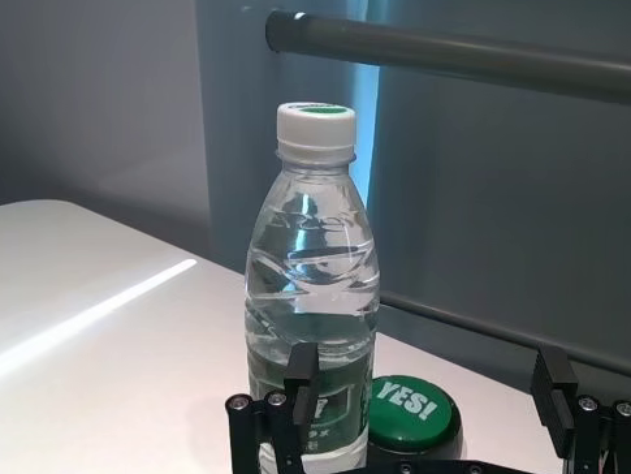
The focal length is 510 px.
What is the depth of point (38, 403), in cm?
36.0
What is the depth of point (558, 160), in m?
0.811
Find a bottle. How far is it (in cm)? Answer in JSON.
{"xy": [310, 264], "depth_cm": 20.7}
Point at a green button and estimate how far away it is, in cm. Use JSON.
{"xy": [409, 408], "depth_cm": 33.7}
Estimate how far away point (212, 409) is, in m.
0.373
